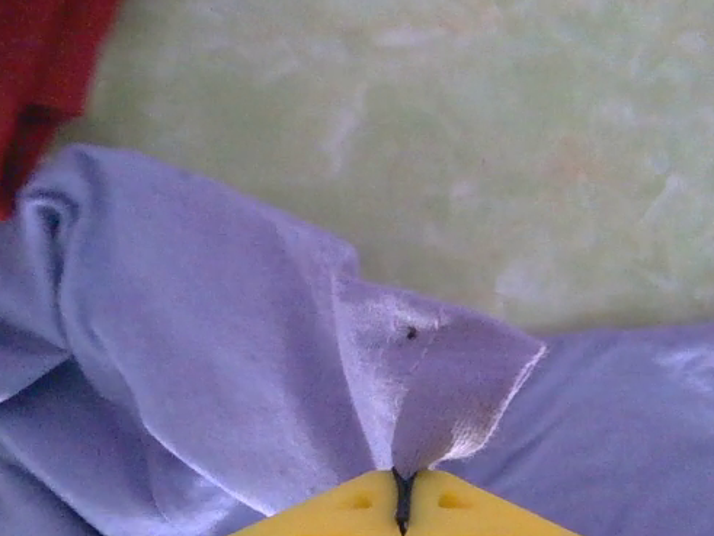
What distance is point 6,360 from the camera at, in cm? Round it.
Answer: ~22 centimeters.
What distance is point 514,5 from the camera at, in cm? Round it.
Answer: ~25 centimeters.
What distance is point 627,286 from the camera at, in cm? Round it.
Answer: ~25 centimeters.
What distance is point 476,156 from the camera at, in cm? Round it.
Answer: ~25 centimeters.
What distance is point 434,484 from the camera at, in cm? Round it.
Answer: ~8 centimeters.
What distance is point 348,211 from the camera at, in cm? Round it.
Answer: ~25 centimeters.
